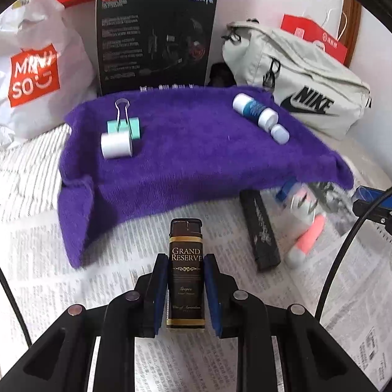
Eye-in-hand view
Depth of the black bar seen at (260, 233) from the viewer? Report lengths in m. Roughly 0.152 m.
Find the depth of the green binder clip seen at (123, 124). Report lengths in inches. 8.5 in from the camera.
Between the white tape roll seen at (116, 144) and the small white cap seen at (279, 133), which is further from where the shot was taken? That would be the small white cap.
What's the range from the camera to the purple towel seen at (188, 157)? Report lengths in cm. It's roughly 21.1 cm from the lens.
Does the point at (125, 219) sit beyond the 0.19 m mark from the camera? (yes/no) no
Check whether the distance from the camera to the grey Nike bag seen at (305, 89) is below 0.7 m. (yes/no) yes
